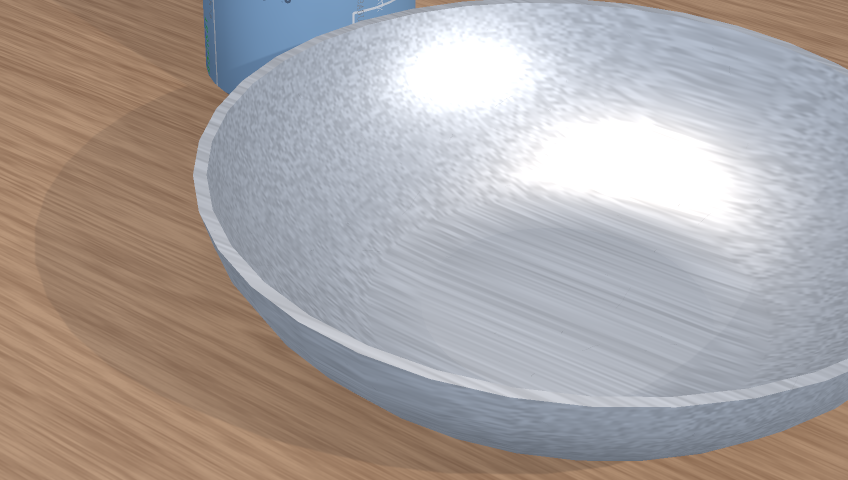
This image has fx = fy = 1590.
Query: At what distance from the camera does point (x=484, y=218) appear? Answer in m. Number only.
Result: 0.417
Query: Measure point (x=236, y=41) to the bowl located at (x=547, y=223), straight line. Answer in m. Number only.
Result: 0.108
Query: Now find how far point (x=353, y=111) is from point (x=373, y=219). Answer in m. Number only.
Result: 0.031
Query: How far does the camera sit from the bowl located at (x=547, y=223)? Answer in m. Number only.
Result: 0.416
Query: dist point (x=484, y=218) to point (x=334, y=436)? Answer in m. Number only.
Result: 0.091
